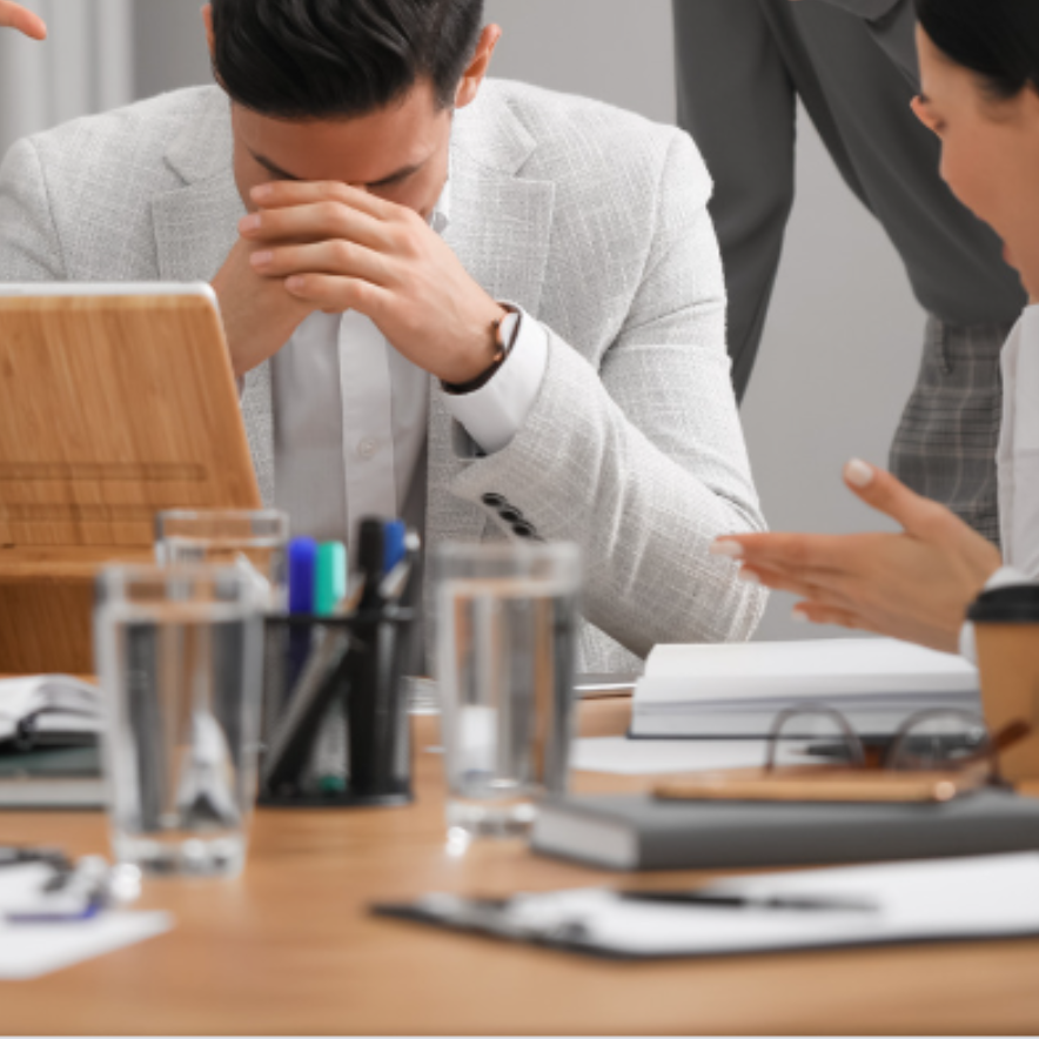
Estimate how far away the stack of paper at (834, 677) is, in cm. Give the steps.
Edges: (631, 694), (979, 688)
Physical size across the line of sight ≈ 17.7 cm
Size in pixels = √((979 - 631)² + (694 - 688)²) = 348 px
Focal length ≈ 5040 px
Distance = focal length × physical size / size in pixels = 5040 × 17.7 / 348 = 256.3 cm
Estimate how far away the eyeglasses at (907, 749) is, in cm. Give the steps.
Edges: (771, 727), (1027, 737)
Physical size across the line of sight ≈ 12.4 cm
Size in pixels = √((1027 - 771)² + (737 - 727)²) = 256 px
Distance = focal length × physical size / size in pixels = 5040 × 12.4 / 256 = 244.1 cm
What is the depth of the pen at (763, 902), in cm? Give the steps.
Edges: (618, 895), (878, 905)
Physical size across the line of sight ≈ 11.1 cm
Size in pixels = √((878 - 618)² + (905 - 895)²) = 260 px
Distance = focal length × physical size / size in pixels = 5040 × 11.1 / 260 = 215.2 cm
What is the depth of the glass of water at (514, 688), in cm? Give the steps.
Edges: (505, 542), (505, 835)
Physical size across the line of sight ≈ 13.4 cm
Size in pixels = 835 - 542 = 293 px
Distance = focal length × physical size / size in pixels = 5040 × 13.4 / 293 = 230.5 cm
